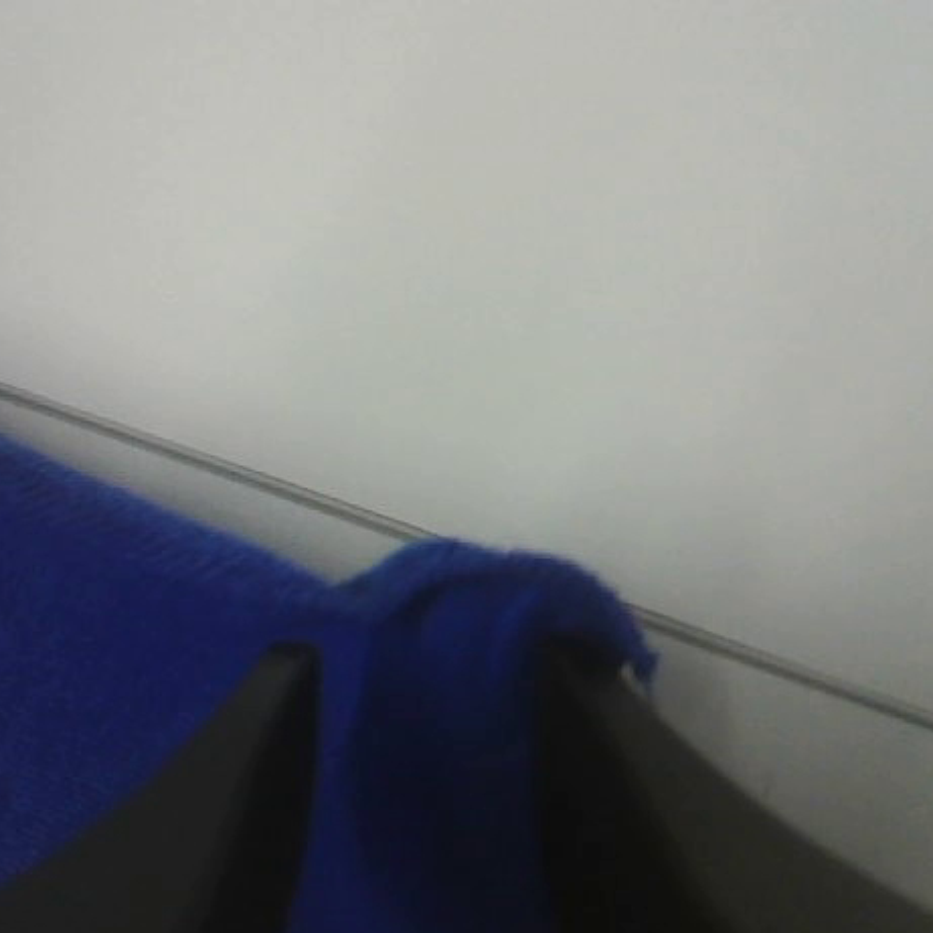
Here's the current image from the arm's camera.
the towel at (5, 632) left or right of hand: Left.
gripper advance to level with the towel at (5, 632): 54 mm.
